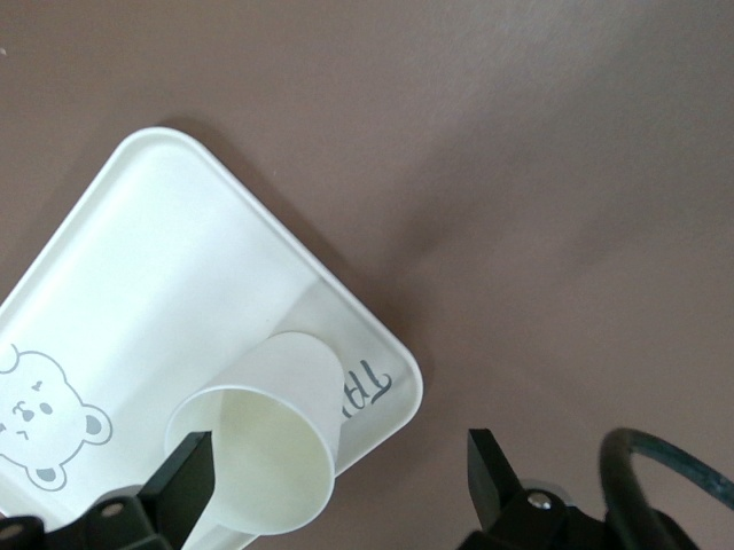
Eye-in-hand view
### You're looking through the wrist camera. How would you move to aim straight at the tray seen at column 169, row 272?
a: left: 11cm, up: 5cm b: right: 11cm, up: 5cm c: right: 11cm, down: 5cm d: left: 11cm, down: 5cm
a: left: 11cm, up: 5cm

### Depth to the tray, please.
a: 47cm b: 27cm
b: 27cm

